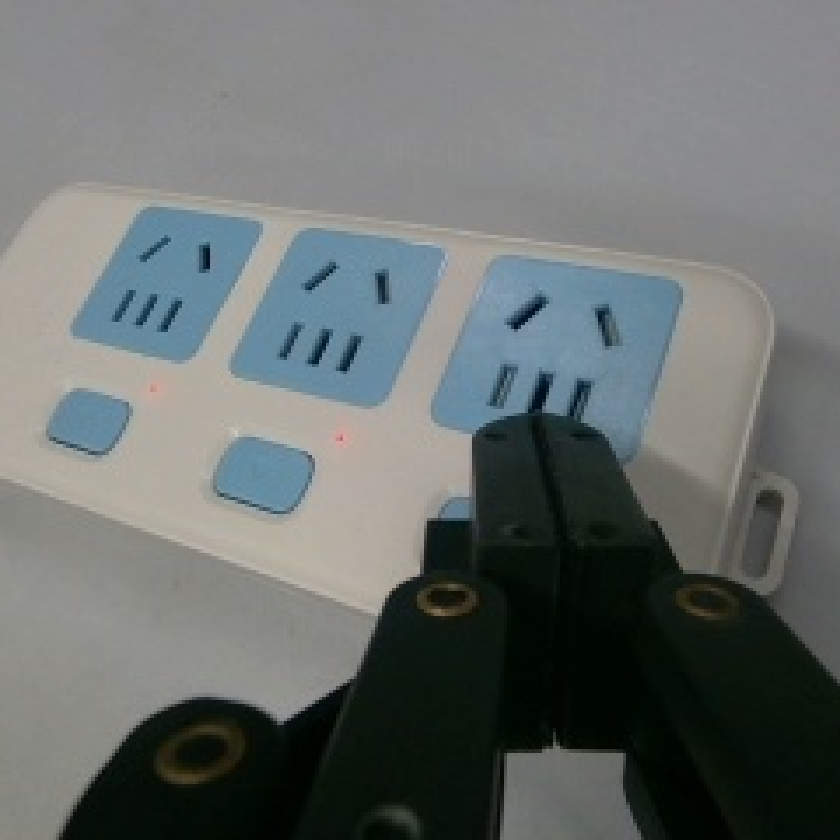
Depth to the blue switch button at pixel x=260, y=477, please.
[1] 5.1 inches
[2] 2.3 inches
[1]
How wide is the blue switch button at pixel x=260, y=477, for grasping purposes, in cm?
1.1 centimeters
